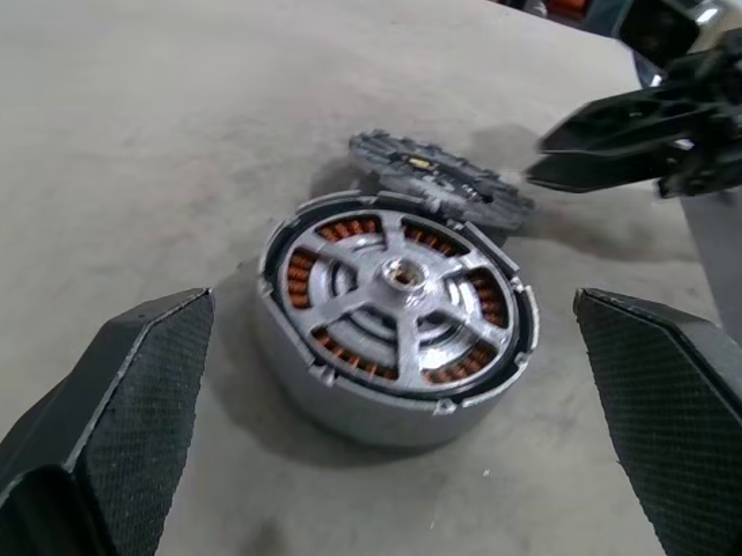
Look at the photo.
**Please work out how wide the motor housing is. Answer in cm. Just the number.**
8.7

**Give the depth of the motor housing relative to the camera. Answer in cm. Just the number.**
16.2

